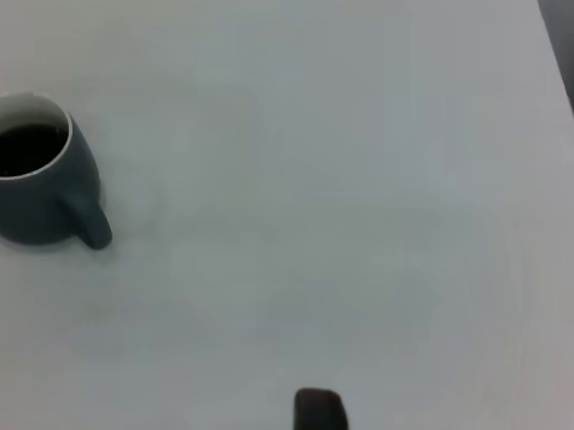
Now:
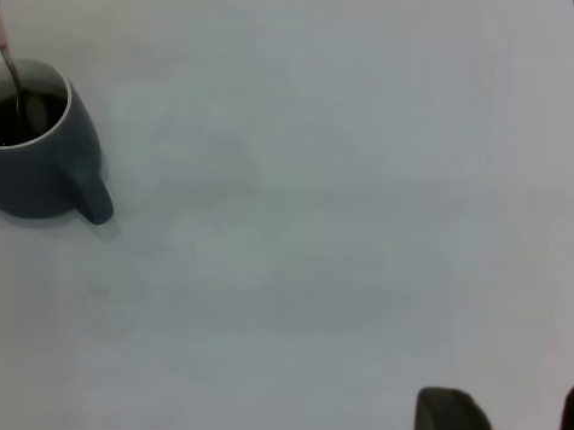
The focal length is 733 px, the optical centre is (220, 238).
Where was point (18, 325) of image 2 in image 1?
[19, 347]
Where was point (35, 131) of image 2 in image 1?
[37, 162]
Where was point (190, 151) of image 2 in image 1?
[185, 180]
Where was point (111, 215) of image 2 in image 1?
[110, 241]
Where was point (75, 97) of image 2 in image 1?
[76, 130]
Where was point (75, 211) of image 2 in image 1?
[75, 238]
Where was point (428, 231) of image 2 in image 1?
[413, 257]
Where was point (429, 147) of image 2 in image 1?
[414, 177]
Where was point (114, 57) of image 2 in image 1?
[113, 90]
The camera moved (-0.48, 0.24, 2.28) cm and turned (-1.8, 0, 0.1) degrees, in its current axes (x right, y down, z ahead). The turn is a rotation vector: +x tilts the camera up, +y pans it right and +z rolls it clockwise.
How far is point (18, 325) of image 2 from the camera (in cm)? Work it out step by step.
Same point in image 1: (19, 347)
Lens distortion: small
Corrected for the turn = (19, 347) rotated by (1.8, 0, -0.1) degrees = (20, 324)
Shift in x = 20 − 18 = 2 px, too small to triangulate
Depth by eye ≈ 50.4 cm
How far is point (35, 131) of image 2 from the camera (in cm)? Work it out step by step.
Same point in image 1: (37, 162)
Lens distortion: small
Corrected for the turn = (37, 162) rotated by (1.8, 0, -0.1) degrees = (36, 139)
Shift in y = 139 − 131 = 8 px, too small to triangulate
Depth by eye ≈ 53.7 cm
